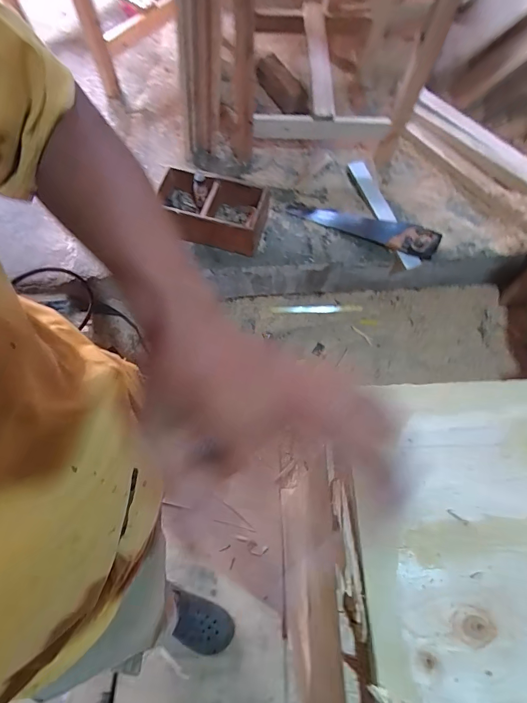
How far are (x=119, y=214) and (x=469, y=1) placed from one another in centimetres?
166.6

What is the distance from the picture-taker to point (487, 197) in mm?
1200

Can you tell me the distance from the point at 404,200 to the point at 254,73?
32.94 inches

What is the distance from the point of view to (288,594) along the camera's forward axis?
1093 millimetres

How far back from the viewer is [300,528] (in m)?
1.144

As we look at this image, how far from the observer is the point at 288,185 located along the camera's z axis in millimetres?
1295

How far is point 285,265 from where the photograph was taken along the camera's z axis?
3.987ft

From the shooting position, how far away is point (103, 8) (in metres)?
1.669

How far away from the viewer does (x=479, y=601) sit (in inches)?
7.60

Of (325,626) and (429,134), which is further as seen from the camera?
(429,134)

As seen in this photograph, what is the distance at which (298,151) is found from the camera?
4.256 feet

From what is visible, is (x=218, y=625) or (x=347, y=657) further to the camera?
(x=218, y=625)

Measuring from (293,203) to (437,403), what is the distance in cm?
114.9

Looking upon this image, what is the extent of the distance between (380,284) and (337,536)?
35.38 inches

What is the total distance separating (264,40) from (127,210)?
5.136ft

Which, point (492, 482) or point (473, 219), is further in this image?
point (473, 219)

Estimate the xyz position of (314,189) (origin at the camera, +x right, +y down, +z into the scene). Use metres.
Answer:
(0.178, -0.568, 1.292)

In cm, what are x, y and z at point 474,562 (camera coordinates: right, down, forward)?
(11.5, 11.5, 20.0)

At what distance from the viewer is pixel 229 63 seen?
1.659 metres

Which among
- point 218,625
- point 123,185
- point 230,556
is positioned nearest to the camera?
point 123,185

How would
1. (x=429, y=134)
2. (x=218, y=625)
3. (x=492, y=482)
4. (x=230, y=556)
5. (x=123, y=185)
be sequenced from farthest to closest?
(x=429, y=134) > (x=230, y=556) > (x=218, y=625) > (x=123, y=185) > (x=492, y=482)

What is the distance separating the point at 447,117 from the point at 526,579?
1496 millimetres

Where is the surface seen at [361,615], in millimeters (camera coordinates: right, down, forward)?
(52, 139, 194)
